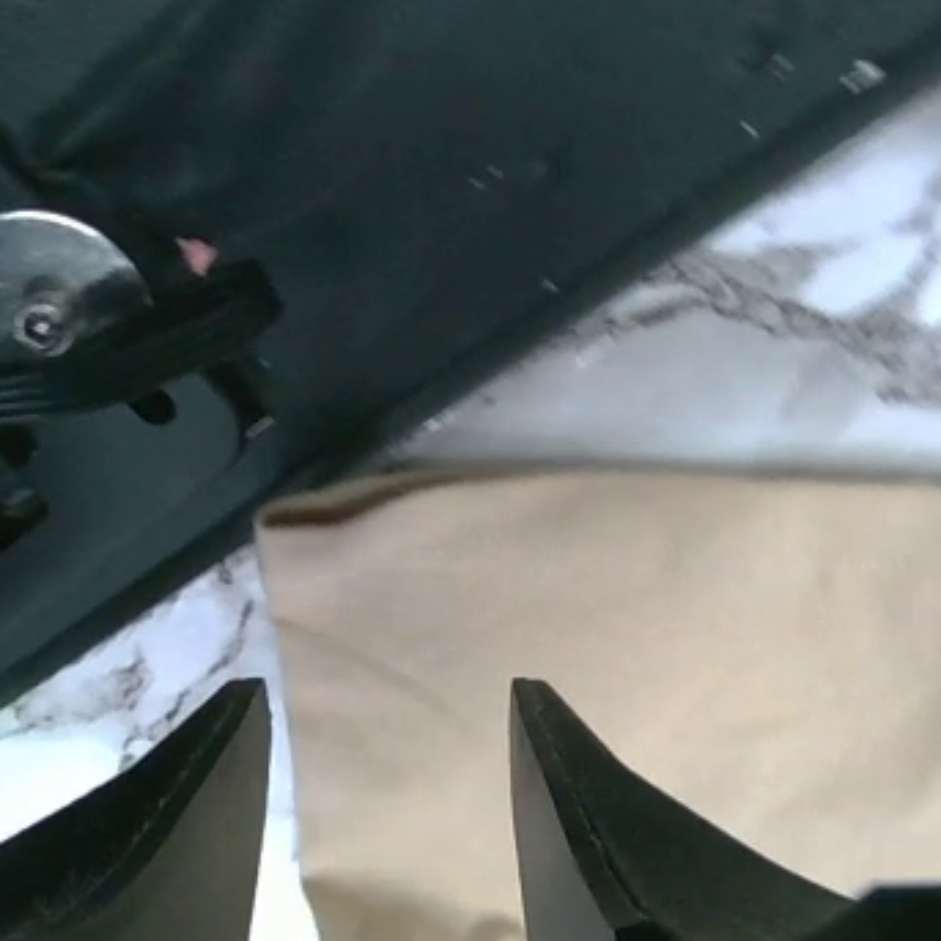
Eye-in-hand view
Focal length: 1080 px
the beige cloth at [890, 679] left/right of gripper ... right
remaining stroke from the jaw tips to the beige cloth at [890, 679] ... 2.7 centimeters
